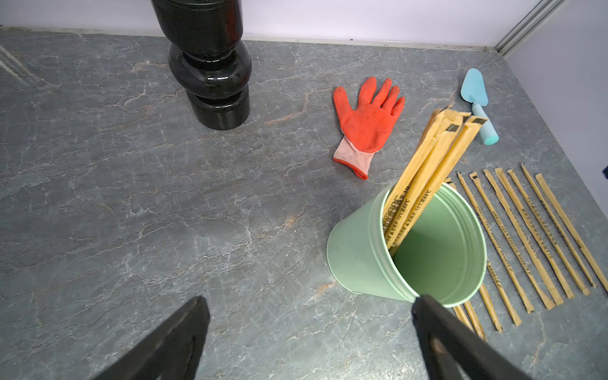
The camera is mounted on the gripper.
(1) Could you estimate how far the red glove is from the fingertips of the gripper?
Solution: 36.7 cm.
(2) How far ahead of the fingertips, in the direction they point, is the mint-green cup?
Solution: 11.0 cm ahead.
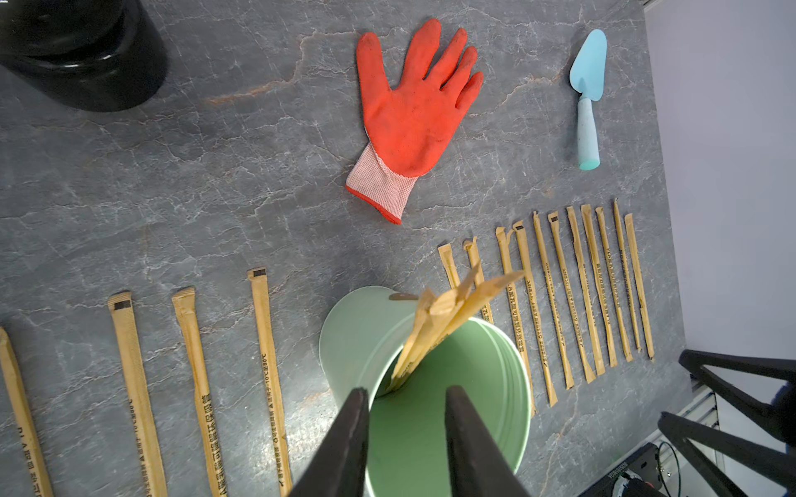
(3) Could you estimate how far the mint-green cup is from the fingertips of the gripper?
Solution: 12.8 cm.
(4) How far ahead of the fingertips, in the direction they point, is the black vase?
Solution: 14.9 cm ahead.
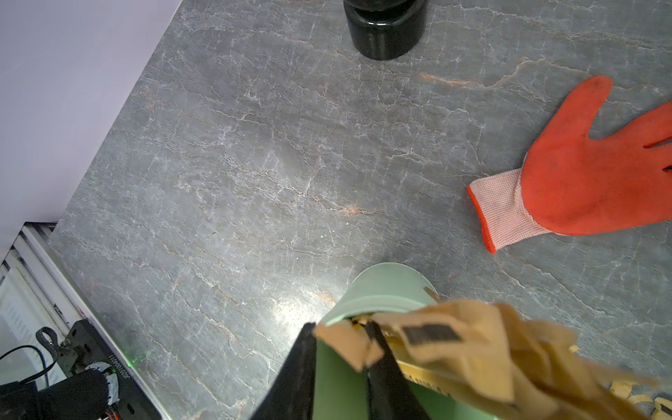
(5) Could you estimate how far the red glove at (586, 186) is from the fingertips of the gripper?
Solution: 26.5 cm.
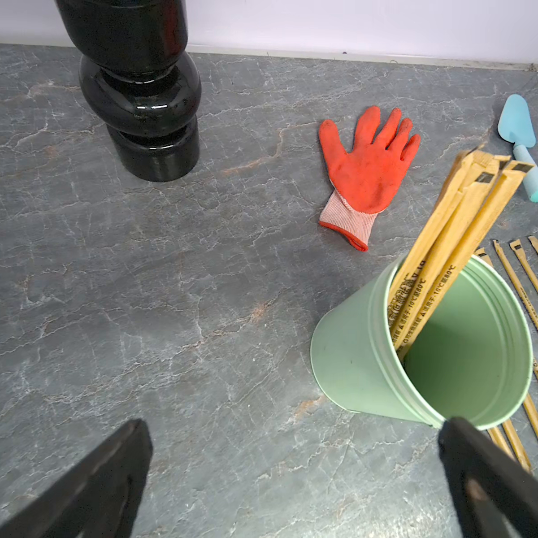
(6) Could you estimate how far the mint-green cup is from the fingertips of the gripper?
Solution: 19.8 cm.
